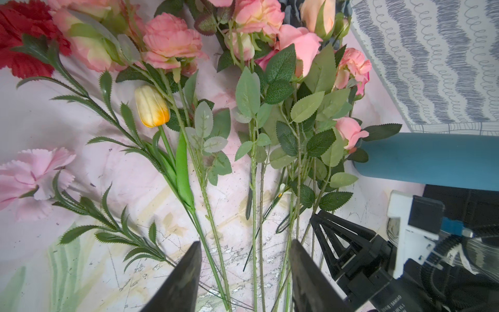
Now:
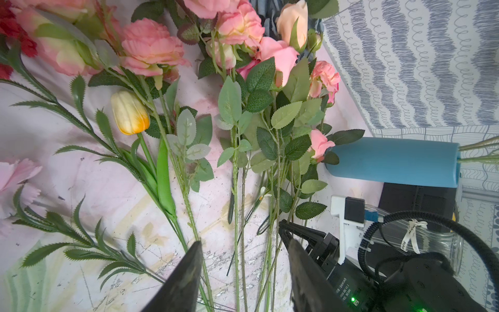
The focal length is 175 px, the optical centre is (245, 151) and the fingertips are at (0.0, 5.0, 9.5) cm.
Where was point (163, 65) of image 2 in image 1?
[182, 59]
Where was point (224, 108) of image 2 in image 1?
[241, 100]
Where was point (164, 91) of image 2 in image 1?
[183, 84]
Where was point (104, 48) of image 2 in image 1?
[126, 43]
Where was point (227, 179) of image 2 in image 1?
[245, 174]
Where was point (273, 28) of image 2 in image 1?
[296, 15]
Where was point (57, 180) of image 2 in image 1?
[89, 169]
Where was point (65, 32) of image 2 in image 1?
[94, 31]
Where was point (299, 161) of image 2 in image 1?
[324, 155]
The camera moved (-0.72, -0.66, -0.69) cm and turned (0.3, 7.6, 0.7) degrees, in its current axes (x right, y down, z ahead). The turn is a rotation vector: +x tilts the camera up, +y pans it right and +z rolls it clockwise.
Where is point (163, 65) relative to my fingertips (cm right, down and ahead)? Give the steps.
In image 1: (182, 59)
Lens distortion: small
With the camera's turn undone = (182, 59) rotated by (-0.3, -7.6, -0.7) degrees = (153, 56)
Disparity in x = 153 − 163 = -10 px
Pixels from centre = 153 − 245 = -92 px
Depth = (focal length × move right − pixels from centre × move ahead) / disparity = (175 × (-0.72) − (-92) × (-0.69)) / (-10) = (-126 − 63.48) / (-10) = -189.48 / (-10) = 18.9 cm
Right of the camera ≈ -9.0 cm
Down from the camera ≈ -8.8 cm
From the fingertips = (right, down, depth) − fingertips = (-9.0, -8.8, 18.9) − (0.0, 5.0, 9.5) = (-9.0, -13.8, 9.4) cm
Between the fingers? no
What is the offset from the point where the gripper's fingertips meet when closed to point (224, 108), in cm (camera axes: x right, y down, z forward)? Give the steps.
In image 1: (241, 100)
Lens distortion: small
With the camera's turn undone = (241, 100) rotated by (-0.3, -7.6, -0.7) degrees = (217, 101)
Disparity in x = 217 − 224 = -7 px, too small to triangulate
Estimated depth ≈ 21.7 cm
Right of the camera ≈ -2.7 cm
Down from the camera ≈ -5.1 cm
From the fingertips = (right, down, depth) − fingertips = (-2.7, -5.1, 21.7) − (0.0, 5.0, 9.5) = (-2.7, -10.1, 12.2) cm
Between the fingers? no
